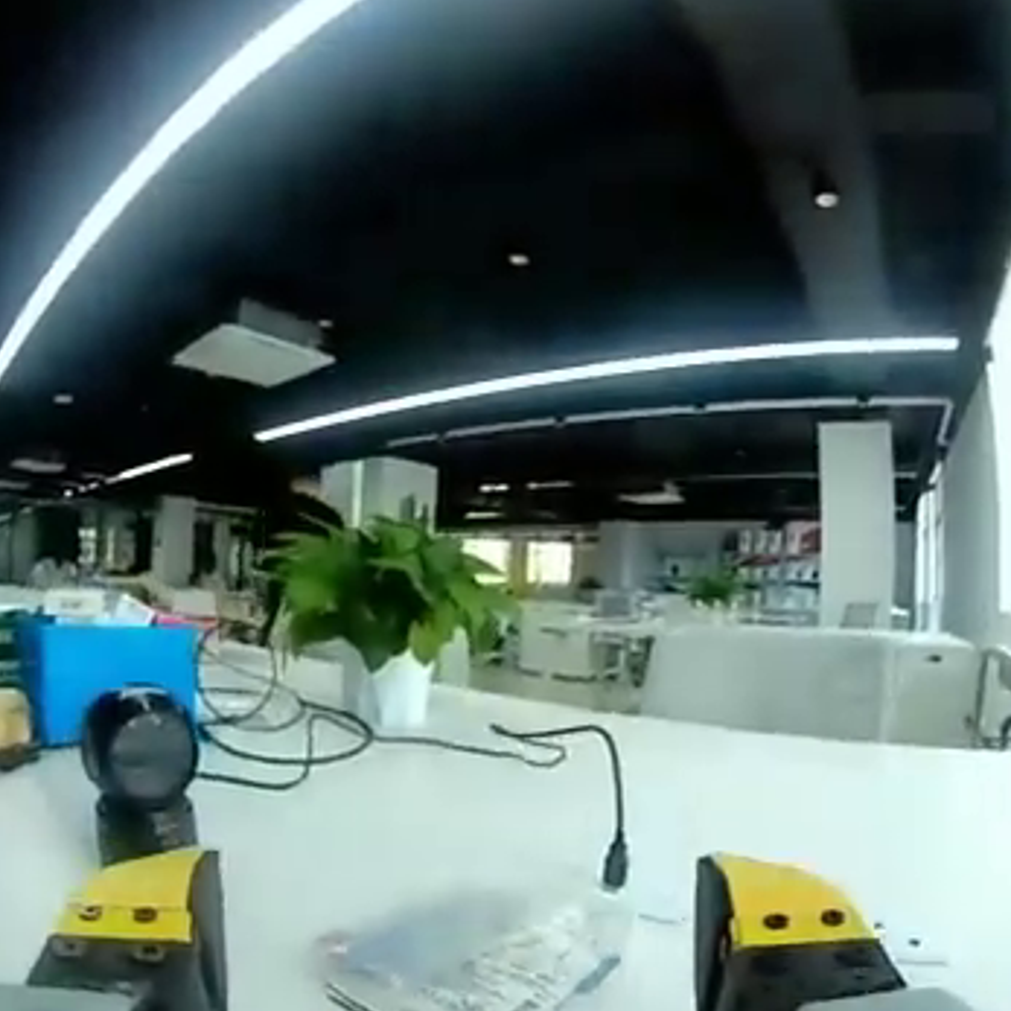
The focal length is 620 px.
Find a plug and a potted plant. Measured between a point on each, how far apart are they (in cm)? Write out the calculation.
Plug: pixel (616, 860), depth ≈ 40.8 cm
Potted plant: pixel (362, 613), depth ≈ 84.6 cm
Gap in the image plane ≈ 30.5 cm
Depth gap = 84.6 - 40.8 = 43.8 cm
Straight-line distance = √(gap in the image plane² + depth gap²) = √(30.5² + 43.8²) = 53.4 cm
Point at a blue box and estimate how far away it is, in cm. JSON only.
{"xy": [100, 671], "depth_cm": 62.7}
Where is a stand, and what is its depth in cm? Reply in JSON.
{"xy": [138, 758], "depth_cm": 36.8}
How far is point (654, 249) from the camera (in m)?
2.792
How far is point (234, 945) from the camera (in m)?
0.300
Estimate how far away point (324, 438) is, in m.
5.276
